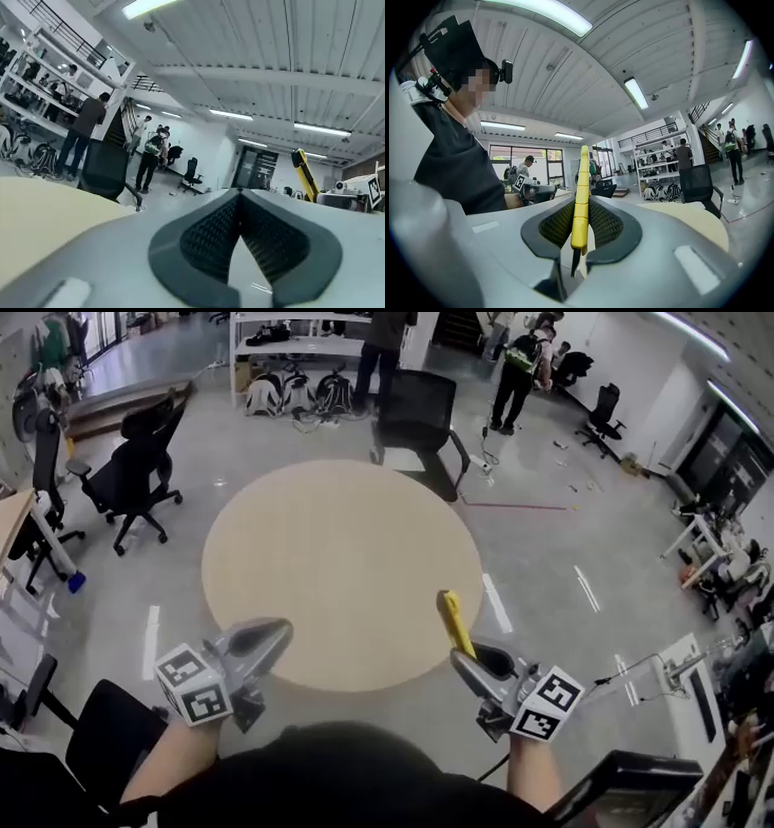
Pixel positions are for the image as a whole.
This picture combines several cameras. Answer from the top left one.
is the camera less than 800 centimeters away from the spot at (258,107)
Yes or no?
yes
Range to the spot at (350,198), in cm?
21.4 centimeters
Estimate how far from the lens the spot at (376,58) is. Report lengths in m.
0.800 meters
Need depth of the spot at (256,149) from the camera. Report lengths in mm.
5285 millimeters
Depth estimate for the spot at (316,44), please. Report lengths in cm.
118.5 centimeters
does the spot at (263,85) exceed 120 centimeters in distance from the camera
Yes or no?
yes
